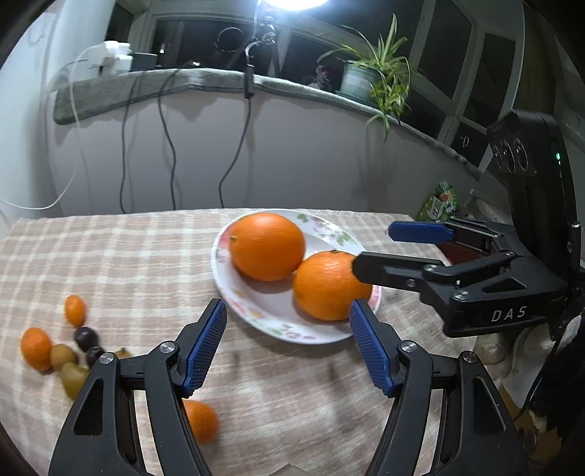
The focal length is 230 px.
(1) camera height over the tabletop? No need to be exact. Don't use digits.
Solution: seven inches
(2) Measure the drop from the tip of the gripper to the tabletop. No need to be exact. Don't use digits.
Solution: three inches
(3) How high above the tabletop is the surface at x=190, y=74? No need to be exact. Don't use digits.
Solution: seven inches
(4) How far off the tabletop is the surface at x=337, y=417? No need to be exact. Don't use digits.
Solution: zero inches
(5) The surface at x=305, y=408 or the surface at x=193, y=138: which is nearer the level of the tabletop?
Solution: the surface at x=305, y=408
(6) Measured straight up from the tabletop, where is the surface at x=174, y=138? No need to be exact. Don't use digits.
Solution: two inches
